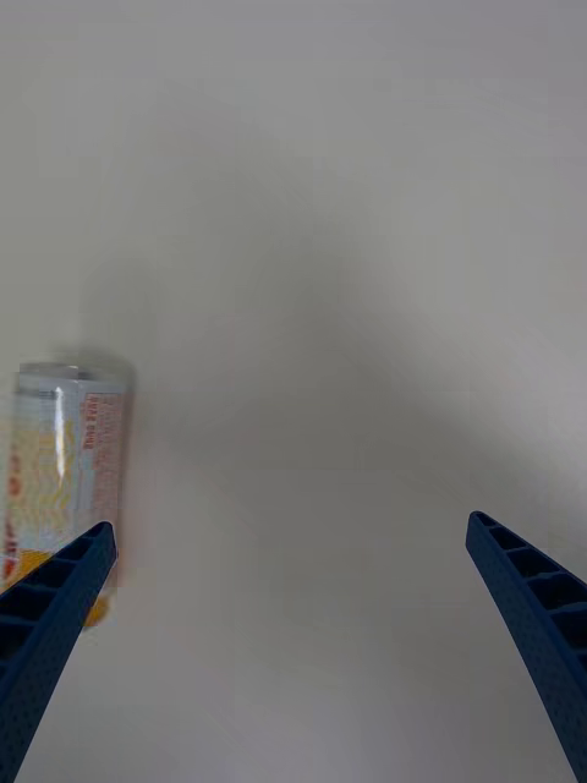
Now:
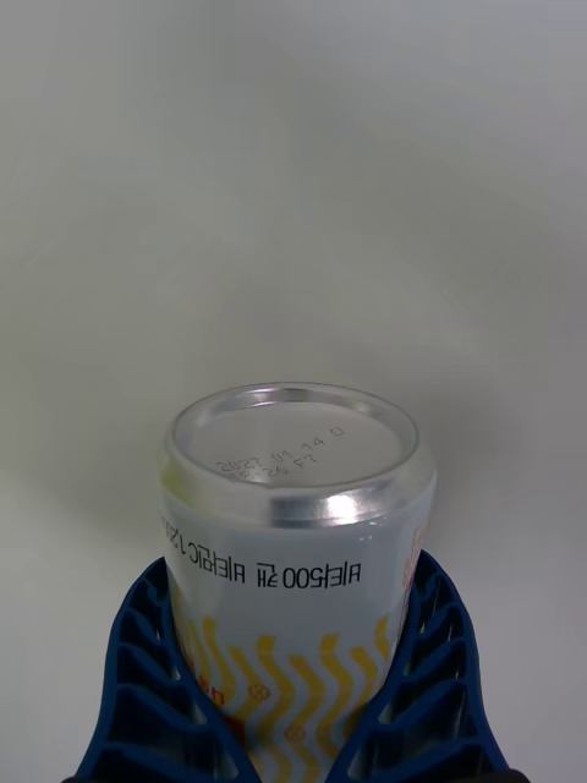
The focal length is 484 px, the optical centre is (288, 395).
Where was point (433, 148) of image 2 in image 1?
[180, 276]
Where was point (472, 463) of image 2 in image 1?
[202, 411]
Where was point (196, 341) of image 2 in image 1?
[95, 355]
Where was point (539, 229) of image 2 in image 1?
[218, 306]
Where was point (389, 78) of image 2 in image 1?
[165, 252]
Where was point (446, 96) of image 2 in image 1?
[184, 258]
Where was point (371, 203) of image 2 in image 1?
[160, 297]
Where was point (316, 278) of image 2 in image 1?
[141, 327]
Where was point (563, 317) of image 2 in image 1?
[230, 342]
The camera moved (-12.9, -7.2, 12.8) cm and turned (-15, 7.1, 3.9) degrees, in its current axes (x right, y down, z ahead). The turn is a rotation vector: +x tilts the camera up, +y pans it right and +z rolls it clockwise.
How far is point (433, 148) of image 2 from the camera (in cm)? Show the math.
Same point in image 1: (180, 276)
Lens distortion: small
With the camera's turn undone = (180, 276) rotated by (15, -7.1, -3.9) degrees = (85, 132)
Parallax in x = 85 - 433 = -348 px
Pixels from centre = 85 - 288 = -203 px
Depth = (focal length * move right - pixels from centre * move ahead) / parallax = (484 * (-12.9) - (-203) * 12.8) / (-348) = (-6243.6 - (-2598.4)) / (-348) = -3645.2 / (-348) = 10.5 cm
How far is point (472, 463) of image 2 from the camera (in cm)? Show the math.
Same point in image 1: (202, 411)
Lens distortion: small
With the camera's turn undone = (202, 411) rotated by (15, -7.1, -3.9) degrees = (132, 289)
Parallax in x = 132 - 472 = -340 px
Pixels from centre = 132 - 288 = -156 px
Depth = (focal length * move right - pixels from centre * move ahead) / parallax = (484 * (-12.9) - (-156) * 12.8) / (-340) = (-6243.6 - (-1996.8)) / (-340) = -4246.8 / (-340) = 12.5 cm
